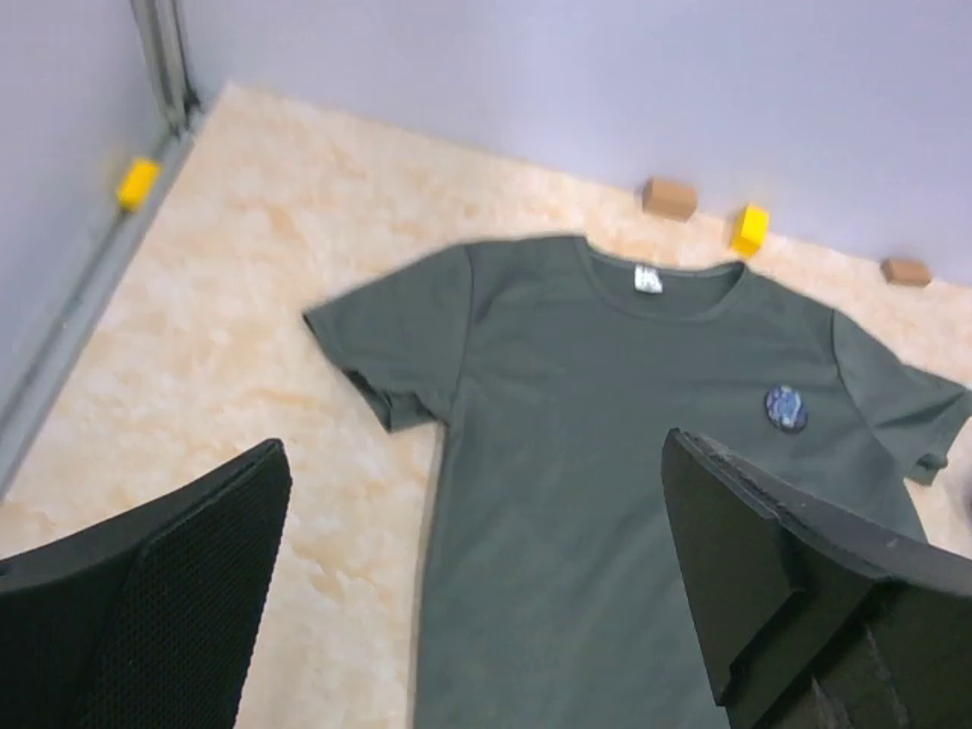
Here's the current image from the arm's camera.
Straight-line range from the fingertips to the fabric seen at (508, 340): 16.3 inches.
